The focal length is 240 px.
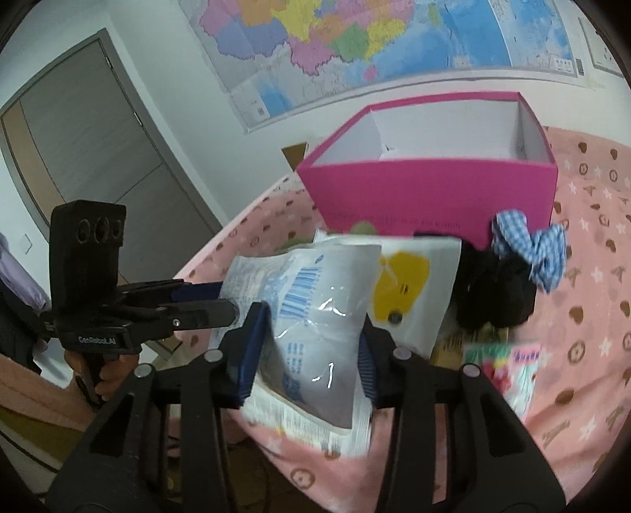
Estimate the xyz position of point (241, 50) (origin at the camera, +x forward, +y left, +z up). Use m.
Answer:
(0.466, 0.177, 0.532)

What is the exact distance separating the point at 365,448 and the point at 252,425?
0.098 meters

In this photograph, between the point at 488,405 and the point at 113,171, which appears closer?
the point at 488,405

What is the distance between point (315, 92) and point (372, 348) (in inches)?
21.45

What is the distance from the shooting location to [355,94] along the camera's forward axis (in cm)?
40.7

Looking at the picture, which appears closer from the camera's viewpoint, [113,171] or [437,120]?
[437,120]

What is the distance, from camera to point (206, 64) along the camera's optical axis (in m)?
0.567

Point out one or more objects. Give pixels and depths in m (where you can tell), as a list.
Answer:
- colourful packet [509,375]
- clear printed plastic pouch [316,336]
- black cloth [493,292]: 0.110 m
- blue checked scrunchie [532,249]
- door [99,158]
- open pink box [434,186]: 0.183 m

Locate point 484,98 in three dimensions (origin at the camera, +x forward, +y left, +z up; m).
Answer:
(0.232, -0.262, 0.223)

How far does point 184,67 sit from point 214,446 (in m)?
1.040

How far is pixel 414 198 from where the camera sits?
8.10 inches

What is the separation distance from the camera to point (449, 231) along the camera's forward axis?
20.5cm

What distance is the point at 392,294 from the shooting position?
0.154m

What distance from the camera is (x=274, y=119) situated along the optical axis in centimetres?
60.7

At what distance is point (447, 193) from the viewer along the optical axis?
179 mm

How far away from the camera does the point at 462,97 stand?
0.257m

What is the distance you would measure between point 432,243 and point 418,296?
0.039m

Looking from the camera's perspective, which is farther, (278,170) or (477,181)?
(278,170)
